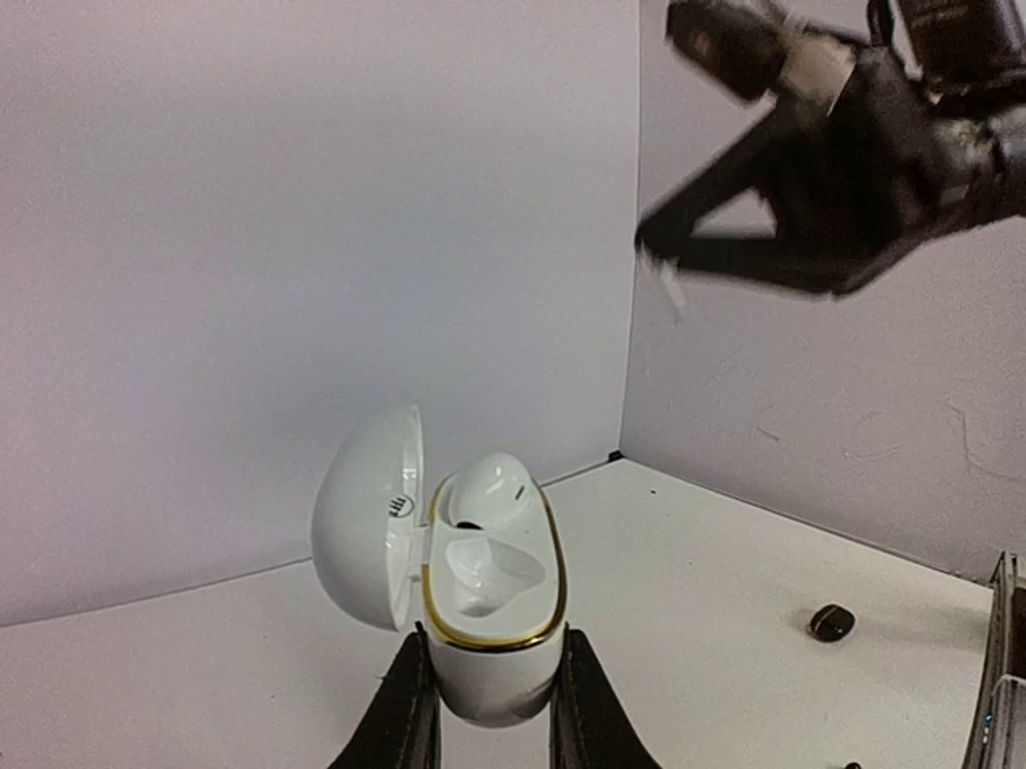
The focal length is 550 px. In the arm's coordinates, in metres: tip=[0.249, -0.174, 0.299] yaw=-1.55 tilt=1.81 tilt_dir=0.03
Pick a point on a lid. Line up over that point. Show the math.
Lid: at (369, 516)
Where the gripper would land: (496, 657)
Offset right in the image ≈ -0.021 m
Offset up in the image ≈ -0.003 m
Image right, in the arm's axes = (cos(yaw), sin(yaw)) = (cos(-1.55), sin(-1.55)) = (0.021, -1.000)
Image up, in the arm's axes = (-sin(yaw), cos(yaw)) = (1.000, 0.021)
Move = offset right · image right + offset up · image up = -0.021 · (0.021, -1.000) + (-0.003) · (1.000, 0.021) = (-0.003, 0.021) m
Target = tip + move = (0.249, -0.174) + (-0.003, 0.021) = (0.246, -0.153) m
Distance to move = √((-0.003)² + 0.021²) = 0.021 m
Already lined up (within 0.02 m)? 0.021 ≥ 0.02, so no
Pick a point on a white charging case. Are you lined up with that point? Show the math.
White charging case: at (483, 553)
Where the gripper would land: (496, 657)
Offset right in the image ≈ -0.003 m
Offset up in the image ≈ 0.000 m
Image right, in the arm's axes = (cos(yaw), sin(yaw)) = (cos(-1.55), sin(-1.55)) = (0.021, -1.000)
Image up, in the arm's axes = (-sin(yaw), cos(yaw)) = (1.000, 0.021)
Move = offset right · image right + offset up · image up = -0.003 · (0.021, -1.000) + 0.000 · (1.000, 0.021) = (0.000, 0.003) m
Target = tip + move = (0.249, -0.174) + (0.000, 0.003) = (0.249, -0.171) m
Distance to move = √(0.000² + 0.003²) = 0.003 m
Lined up (within 0.02 m)? 0.003 < 0.02, so yes
